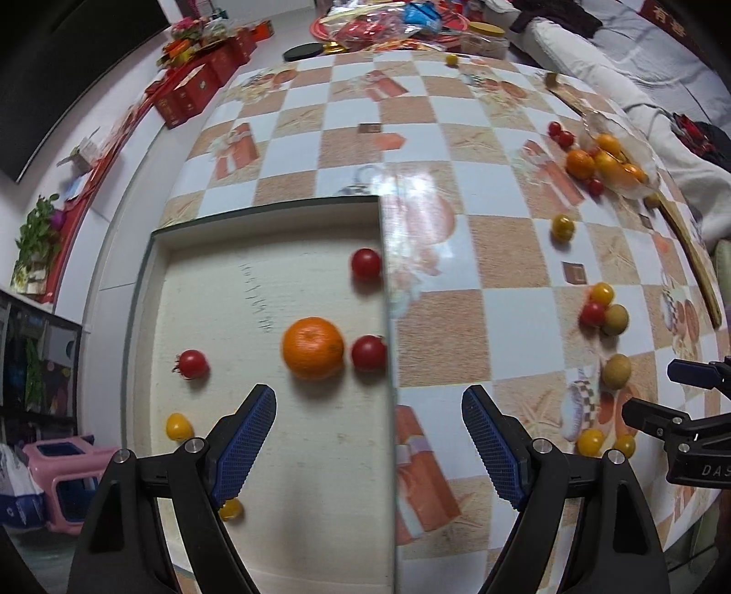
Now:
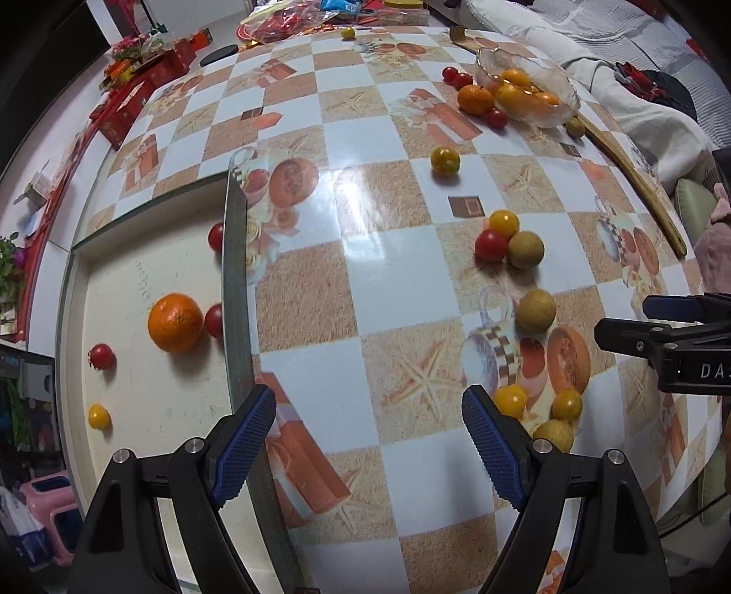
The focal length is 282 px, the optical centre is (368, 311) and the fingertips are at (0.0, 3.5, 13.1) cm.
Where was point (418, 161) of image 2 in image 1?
[538, 221]
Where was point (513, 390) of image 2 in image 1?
[595, 433]
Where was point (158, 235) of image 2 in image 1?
[272, 240]
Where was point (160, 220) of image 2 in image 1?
[279, 225]
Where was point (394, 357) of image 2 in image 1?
[516, 401]
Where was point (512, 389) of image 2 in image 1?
[595, 432]
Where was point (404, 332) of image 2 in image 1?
[525, 380]
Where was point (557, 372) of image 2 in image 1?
[620, 420]
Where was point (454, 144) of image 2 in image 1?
[564, 208]
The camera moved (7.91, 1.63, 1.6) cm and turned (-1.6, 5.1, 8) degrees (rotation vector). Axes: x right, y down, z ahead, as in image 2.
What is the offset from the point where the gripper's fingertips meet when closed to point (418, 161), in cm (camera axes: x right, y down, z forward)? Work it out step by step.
Match in image 1: (538, 221)
Lens distortion: too large to triangulate
Depth ≈ 20.2 cm
Right of the camera ≈ 4.1 cm
Down from the camera ≈ -12.2 cm
Offset = (right, down, depth) − fingertips = (4.1, -12.2, 20.2) − (0.0, 3.5, 13.1) = (4.1, -15.7, 7.1) cm
Between the fingers? no
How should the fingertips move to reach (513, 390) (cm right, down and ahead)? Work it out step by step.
Match in image 1: (595, 433)
Lens distortion: too large to triangulate
Depth ≈ 14.1 cm
Right of the camera ≈ 8.2 cm
Down from the camera ≈ 4.5 cm
Offset = (right, down, depth) − fingertips = (8.2, 4.5, 14.1) − (0.0, 3.5, 13.1) = (8.2, 1.0, 1.0) cm
Between the fingers? no
